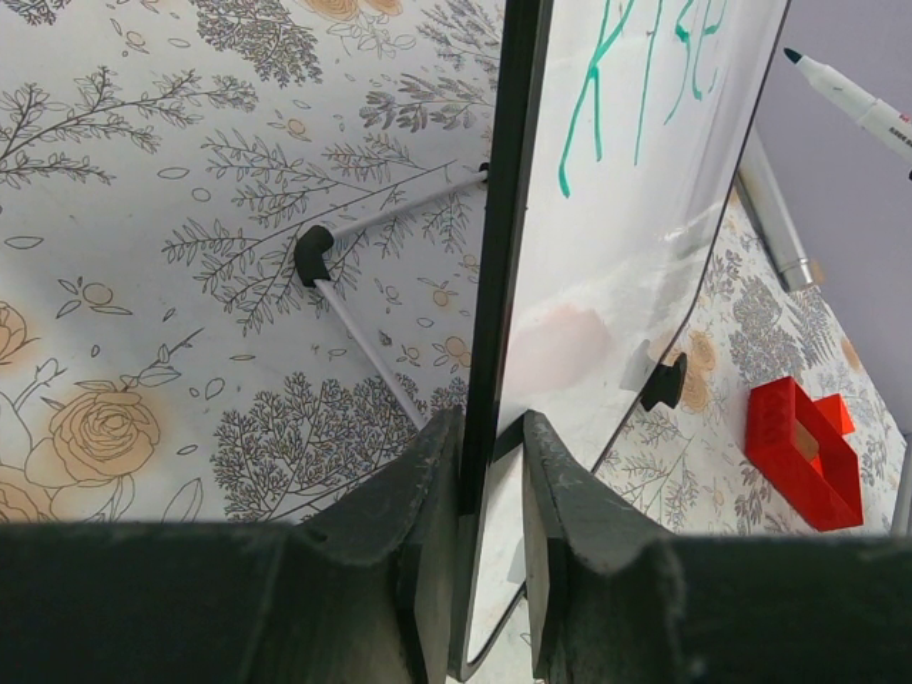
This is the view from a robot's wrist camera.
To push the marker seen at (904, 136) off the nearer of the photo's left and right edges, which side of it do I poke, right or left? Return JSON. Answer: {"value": "left"}
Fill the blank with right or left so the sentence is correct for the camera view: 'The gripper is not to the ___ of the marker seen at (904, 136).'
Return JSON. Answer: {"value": "right"}
